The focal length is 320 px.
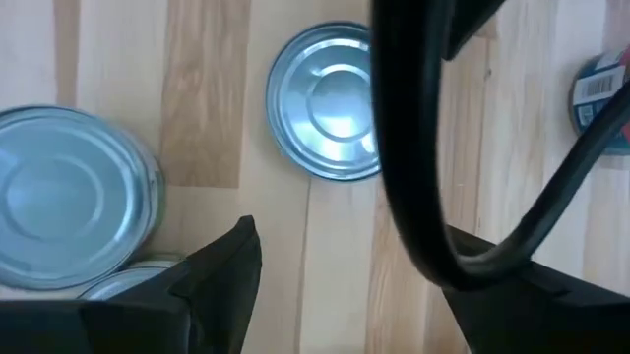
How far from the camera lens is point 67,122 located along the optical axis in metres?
0.142

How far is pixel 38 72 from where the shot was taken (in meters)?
0.168

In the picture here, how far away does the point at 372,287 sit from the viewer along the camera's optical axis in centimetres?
20.8

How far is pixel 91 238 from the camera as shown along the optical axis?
5.58 inches

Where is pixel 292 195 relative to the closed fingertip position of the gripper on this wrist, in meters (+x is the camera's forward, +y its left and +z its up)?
(0.087, 0.027, 0.008)

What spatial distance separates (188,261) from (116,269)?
4.09 inches

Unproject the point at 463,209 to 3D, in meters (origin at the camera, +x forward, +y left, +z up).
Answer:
(0.220, -0.100, -0.022)

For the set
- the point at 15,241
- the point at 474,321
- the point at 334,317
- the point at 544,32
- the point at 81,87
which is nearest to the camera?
the point at 474,321

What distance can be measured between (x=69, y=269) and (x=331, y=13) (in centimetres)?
19.6

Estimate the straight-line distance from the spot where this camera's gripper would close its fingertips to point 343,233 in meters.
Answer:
0.096

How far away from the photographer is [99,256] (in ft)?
0.468

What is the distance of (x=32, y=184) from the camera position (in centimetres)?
13.7

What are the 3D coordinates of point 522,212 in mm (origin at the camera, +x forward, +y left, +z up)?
(229, -147, -25)

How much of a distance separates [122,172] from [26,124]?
4.4cm

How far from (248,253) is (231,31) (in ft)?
0.494

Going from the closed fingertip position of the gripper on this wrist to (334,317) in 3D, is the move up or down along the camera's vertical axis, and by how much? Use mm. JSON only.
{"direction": "down", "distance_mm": 71}

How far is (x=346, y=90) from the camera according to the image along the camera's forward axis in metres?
0.165

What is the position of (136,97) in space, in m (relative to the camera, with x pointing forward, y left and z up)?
(0.177, 0.103, 0.045)

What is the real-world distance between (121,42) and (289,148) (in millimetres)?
114

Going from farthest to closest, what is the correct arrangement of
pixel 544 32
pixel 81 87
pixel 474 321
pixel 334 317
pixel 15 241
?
pixel 544 32 → pixel 334 317 → pixel 81 87 → pixel 15 241 → pixel 474 321

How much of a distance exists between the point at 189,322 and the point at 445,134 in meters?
0.201

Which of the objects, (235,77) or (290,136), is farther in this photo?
(235,77)

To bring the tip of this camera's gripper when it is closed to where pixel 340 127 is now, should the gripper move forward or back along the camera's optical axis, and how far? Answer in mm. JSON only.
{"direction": "forward", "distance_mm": 57}

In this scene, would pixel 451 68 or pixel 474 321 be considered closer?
pixel 474 321

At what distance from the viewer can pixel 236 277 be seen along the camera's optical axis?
7.8 cm

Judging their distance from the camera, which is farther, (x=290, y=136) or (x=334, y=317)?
(x=334, y=317)

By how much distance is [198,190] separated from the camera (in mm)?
185
